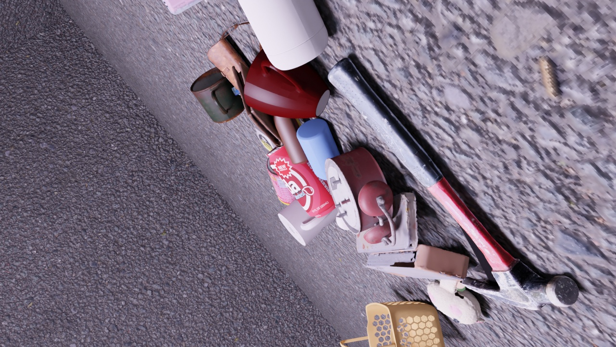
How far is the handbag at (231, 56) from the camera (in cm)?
69.4
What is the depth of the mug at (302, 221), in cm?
87.2
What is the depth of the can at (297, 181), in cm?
77.1
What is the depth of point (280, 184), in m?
0.866
